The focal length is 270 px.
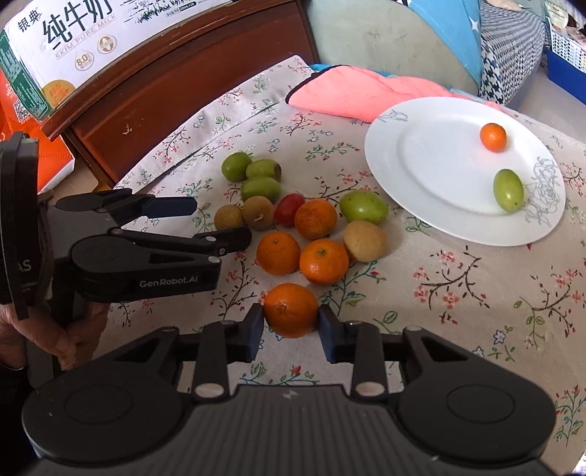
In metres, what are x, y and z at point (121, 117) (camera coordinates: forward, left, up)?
(0.302, 0.238, 0.184)

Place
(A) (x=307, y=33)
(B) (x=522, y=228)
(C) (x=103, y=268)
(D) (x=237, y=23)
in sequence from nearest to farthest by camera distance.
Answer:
(C) (x=103, y=268) → (B) (x=522, y=228) → (D) (x=237, y=23) → (A) (x=307, y=33)

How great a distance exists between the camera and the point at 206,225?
0.260m

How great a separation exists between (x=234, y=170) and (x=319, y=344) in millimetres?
189

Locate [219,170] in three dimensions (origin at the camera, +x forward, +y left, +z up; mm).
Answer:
(305, 81, 89)

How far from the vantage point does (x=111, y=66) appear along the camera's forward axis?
238 millimetres

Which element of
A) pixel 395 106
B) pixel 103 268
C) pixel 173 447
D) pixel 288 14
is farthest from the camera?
pixel 288 14

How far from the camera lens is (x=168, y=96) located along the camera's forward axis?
331 mm

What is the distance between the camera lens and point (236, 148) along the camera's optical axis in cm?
32.4

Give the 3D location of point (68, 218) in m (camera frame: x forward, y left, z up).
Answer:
(0.140, 0.150, 0.019)

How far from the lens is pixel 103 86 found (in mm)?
248

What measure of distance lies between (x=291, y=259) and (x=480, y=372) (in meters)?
0.145

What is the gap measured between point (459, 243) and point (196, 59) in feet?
1.350

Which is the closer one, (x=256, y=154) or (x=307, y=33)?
(x=256, y=154)

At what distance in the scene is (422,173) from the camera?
0.697ft

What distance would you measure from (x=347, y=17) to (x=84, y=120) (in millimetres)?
448

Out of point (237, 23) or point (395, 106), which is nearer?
point (395, 106)

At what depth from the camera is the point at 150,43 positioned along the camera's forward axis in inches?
9.99

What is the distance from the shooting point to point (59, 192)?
36.8 cm

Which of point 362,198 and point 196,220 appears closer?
point 362,198

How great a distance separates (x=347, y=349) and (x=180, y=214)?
20.6 centimetres

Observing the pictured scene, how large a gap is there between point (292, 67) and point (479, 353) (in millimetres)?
485

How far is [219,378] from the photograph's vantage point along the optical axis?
0.062 m
